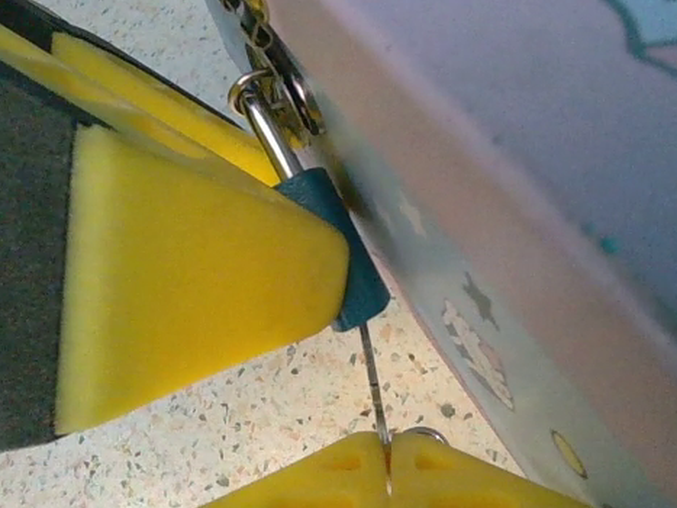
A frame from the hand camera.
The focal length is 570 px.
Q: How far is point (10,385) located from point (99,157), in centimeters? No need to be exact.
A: 3 cm.
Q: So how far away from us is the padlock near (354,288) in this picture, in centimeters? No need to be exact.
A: 9 cm.
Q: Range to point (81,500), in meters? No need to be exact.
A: 0.19 m.
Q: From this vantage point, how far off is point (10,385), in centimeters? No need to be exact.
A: 6 cm.
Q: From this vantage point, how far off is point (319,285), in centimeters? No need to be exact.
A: 8 cm.
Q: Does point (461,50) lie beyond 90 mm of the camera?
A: No.
